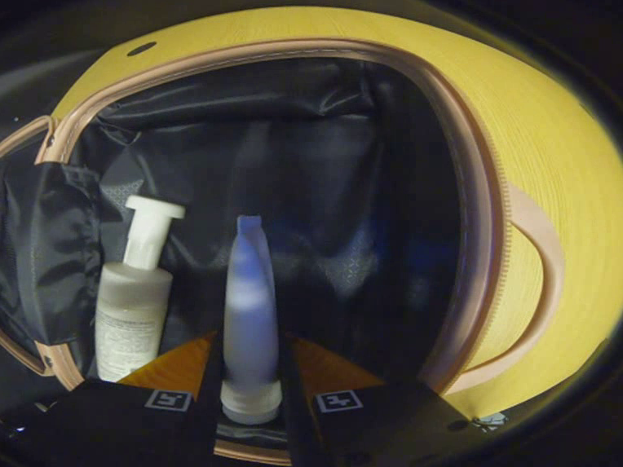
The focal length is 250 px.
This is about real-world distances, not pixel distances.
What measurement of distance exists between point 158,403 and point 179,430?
18 mm

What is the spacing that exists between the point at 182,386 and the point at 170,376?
0.43 inches

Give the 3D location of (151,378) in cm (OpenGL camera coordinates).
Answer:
(-6.3, -6.9, -6.9)

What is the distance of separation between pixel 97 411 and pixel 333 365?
0.106m

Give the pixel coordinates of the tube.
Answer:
(250, 297)

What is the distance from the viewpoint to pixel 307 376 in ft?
0.302

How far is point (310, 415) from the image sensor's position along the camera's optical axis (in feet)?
0.203

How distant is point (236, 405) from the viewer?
0.309 ft

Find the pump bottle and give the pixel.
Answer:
(132,305)

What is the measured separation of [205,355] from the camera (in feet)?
0.331

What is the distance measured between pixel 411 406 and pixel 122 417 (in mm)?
98

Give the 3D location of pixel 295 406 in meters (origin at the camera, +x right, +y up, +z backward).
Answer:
(-0.001, -0.071, -0.069)

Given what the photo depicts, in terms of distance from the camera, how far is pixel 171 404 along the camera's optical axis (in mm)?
51

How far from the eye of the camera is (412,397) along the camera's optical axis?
0.215ft

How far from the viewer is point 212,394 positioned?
7.0 cm

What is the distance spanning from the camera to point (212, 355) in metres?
0.102
